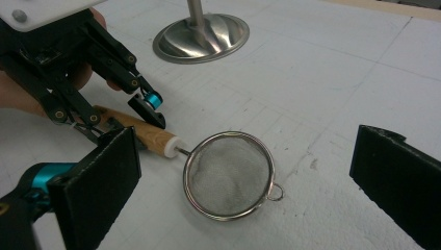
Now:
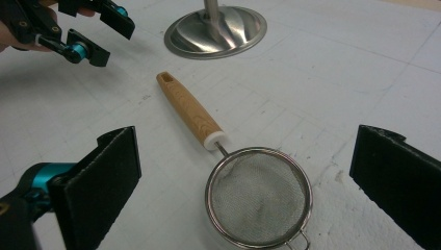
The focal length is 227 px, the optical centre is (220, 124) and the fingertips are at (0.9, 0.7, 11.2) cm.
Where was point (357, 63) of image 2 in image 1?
[331, 63]
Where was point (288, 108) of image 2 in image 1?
[268, 106]
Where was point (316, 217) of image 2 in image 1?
[293, 200]
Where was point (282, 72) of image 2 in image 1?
[263, 73]
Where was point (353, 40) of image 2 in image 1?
[328, 42]
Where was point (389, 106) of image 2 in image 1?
[359, 101]
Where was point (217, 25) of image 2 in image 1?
[203, 31]
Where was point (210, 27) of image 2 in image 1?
[197, 34]
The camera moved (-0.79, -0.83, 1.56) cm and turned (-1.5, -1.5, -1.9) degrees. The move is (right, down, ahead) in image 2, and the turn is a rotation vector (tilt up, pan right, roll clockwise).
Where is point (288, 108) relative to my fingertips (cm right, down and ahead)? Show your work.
Match in image 1: (268, 106)
Lens distortion: small
With the camera's turn undone = (268, 106) rotated by (1.5, 1.5, 1.9) degrees = (275, 102)
Parallax in x = 275 - 288 = -13 px
Pixels from centre = 275 - 220 = 55 px
Depth = (focal length × move right - pixels from centre × move ahead) / parallax = (227 × (-0.79) - 55 × 1.56) / (-13) = (-179.33 - 85.8) / (-13) = -265.13 / (-13) = 20.4 cm
Right of the camera = (x - centre x) × depth / focal length = (288 - 220) × 20.4 / 227 = 6.1 cm
Down from the camera = (y - centre y) × depth / focal length = (108 - 124) × 20.4 / 227 = -1.4 cm
Offset = (right, down, depth) - fingertips = (6.1, -1.4, 20.4) - (0.9, 0.7, 11.2) = (5.2, -2.1, 9.2) cm
Between the fingers? no
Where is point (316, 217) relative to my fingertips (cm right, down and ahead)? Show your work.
Match in image 1: (293, 200)
Lens distortion: small
With the camera's turn undone = (293, 200) rotated by (1.5, 1.5, 1.9) degrees = (296, 197)
Parallax in x = 296 - 316 = -20 px
Pixels from centre = 296 - 220 = 76 px
Depth = (focal length × move right - pixels from centre × move ahead) / parallax = (227 × (-0.79) - 76 × 1.56) / (-20) = (-179.33 - 118.56) / (-20) = -297.89 / (-20) = 14.9 cm
Right of the camera = (x - centre x) × depth / focal length = (316 - 220) × 14.9 / 227 = 6.3 cm
Down from the camera = (y - centre y) × depth / focal length = (217 - 124) × 14.9 / 227 = 6.1 cm
Offset = (right, down, depth) - fingertips = (6.3, 6.1, 14.9) - (0.9, 0.7, 11.2) = (5.4, 5.4, 3.7) cm
Between the fingers? no
